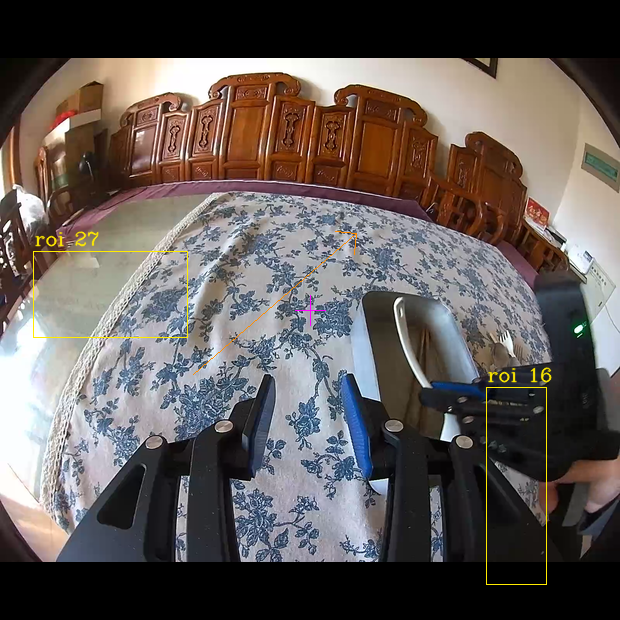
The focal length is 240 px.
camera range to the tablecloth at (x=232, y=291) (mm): 315
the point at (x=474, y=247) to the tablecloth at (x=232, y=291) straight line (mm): 713
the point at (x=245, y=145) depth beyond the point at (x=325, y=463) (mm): 819
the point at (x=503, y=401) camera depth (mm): 143
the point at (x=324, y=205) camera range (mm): 582
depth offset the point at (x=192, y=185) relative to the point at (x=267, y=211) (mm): 494
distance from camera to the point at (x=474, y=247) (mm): 593
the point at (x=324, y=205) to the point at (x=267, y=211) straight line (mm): 165
